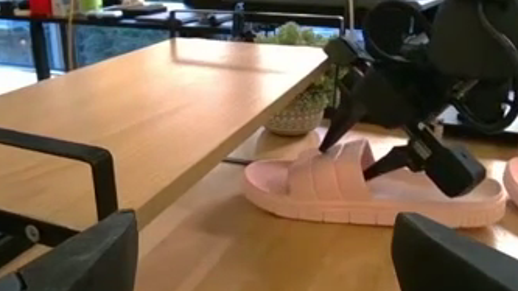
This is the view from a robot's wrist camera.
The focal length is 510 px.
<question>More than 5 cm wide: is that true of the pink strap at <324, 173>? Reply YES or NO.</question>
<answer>YES.</answer>
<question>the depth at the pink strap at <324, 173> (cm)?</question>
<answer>50.0 cm.</answer>
